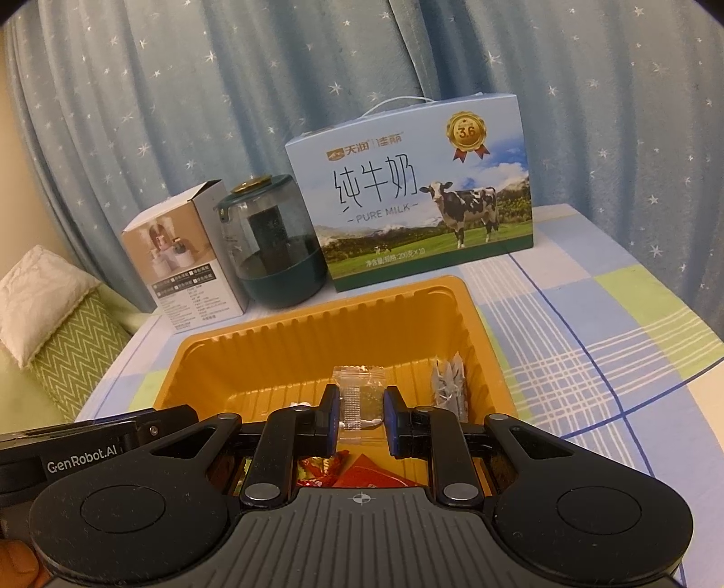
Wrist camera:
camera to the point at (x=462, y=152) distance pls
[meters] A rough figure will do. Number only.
0.34
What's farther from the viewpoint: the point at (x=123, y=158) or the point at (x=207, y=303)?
point at (x=123, y=158)
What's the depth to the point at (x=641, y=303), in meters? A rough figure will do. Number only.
0.27
